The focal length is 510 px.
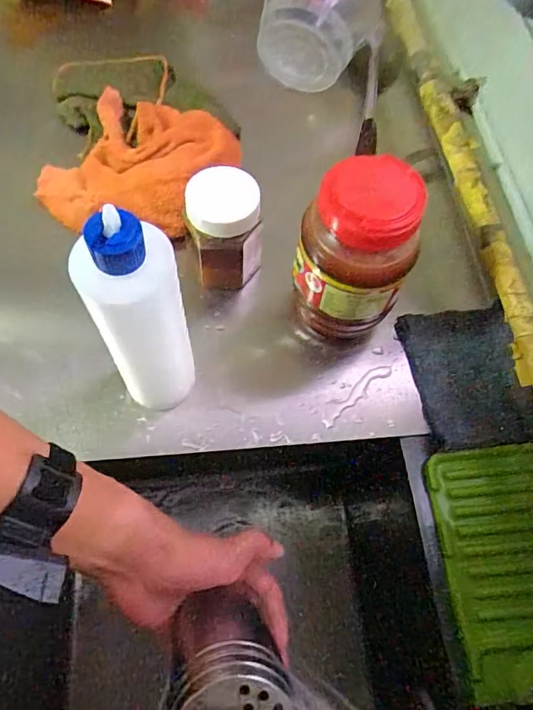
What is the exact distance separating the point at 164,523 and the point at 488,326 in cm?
34.2

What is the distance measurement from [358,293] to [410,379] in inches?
4.61

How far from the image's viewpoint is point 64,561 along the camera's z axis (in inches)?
12.10

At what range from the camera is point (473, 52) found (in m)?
0.560

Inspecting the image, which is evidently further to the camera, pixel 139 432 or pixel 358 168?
pixel 139 432

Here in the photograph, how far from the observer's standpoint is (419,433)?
451 millimetres

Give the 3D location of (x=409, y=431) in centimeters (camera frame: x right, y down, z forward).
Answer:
(12.7, 6.8, 45.1)

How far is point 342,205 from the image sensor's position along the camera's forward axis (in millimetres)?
372

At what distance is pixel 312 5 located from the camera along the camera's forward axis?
21.93 inches

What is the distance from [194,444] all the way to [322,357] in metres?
0.153

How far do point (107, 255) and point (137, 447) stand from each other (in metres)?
0.205

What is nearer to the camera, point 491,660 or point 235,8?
point 491,660

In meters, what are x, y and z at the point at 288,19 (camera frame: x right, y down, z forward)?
(0.024, -0.376, 0.568)

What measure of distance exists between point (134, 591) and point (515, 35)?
24.30 inches

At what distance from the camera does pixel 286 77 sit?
65.0 centimetres

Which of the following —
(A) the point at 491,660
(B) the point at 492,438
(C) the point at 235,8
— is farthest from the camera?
(C) the point at 235,8

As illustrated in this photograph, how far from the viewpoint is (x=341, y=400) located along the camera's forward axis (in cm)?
46.5

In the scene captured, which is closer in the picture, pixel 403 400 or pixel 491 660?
pixel 491 660

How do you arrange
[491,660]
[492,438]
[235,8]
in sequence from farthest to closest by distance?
1. [235,8]
2. [492,438]
3. [491,660]

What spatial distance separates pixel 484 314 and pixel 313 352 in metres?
0.169

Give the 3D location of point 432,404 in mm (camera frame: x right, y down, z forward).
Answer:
(152, 45, 463)

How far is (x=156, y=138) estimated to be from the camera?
0.531m

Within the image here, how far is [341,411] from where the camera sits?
1.505 ft
